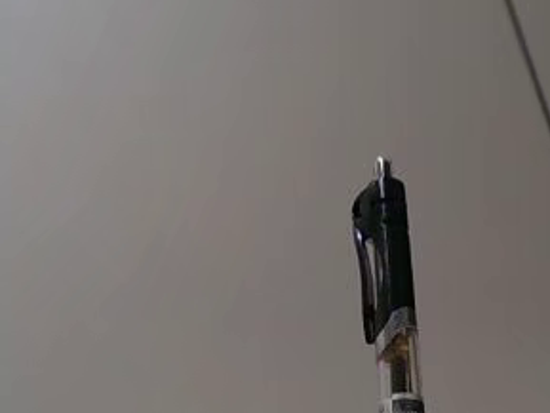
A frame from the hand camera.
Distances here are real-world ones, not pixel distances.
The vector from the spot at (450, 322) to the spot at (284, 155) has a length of 0.16 meters.
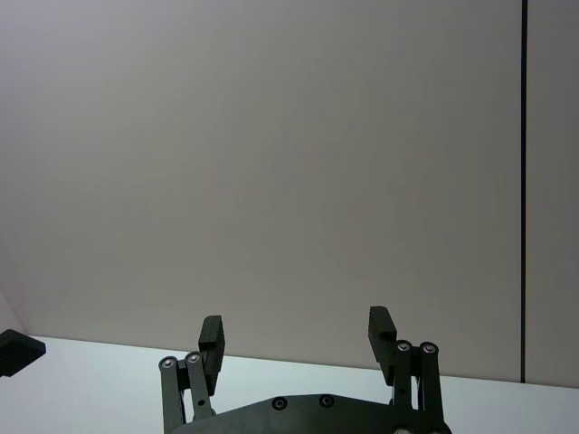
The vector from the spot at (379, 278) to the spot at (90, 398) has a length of 0.49 meters.
